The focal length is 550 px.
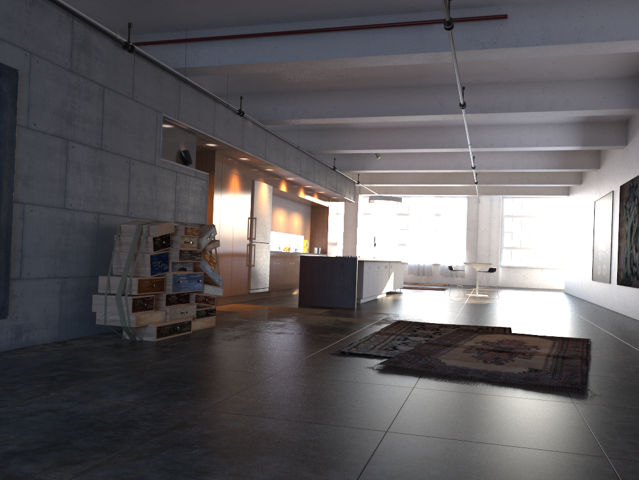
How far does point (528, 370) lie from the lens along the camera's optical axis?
4.72 meters

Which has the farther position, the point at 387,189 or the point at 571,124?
the point at 387,189

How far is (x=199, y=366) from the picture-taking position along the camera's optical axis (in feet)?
14.9

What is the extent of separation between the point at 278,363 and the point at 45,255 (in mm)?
2558

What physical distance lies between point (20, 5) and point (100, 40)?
1064 millimetres

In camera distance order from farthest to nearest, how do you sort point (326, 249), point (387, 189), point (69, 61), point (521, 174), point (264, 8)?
1. point (387, 189)
2. point (521, 174)
3. point (326, 249)
4. point (264, 8)
5. point (69, 61)

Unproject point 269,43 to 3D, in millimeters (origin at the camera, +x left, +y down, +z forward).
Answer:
(963, -2736, 7258)

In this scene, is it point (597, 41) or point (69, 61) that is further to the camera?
point (597, 41)

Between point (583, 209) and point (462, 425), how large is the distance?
49.6 ft

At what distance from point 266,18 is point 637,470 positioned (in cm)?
648

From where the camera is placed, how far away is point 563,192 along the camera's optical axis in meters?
19.8

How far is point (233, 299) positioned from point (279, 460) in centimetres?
822

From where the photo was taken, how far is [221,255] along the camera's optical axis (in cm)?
989

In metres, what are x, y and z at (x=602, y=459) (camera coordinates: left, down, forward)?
(-1.27, 1.01, 2.70)

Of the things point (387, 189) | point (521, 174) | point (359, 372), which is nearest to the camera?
point (359, 372)

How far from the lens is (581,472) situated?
251 cm

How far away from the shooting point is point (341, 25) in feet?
23.0

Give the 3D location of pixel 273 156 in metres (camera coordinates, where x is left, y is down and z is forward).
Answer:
(1.37, -1.86, 10.80)

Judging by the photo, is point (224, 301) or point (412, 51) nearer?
point (412, 51)

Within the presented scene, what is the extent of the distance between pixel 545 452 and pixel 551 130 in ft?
33.8

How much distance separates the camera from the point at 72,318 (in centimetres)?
572

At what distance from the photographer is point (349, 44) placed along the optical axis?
698 cm

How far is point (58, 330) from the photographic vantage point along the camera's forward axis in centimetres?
554
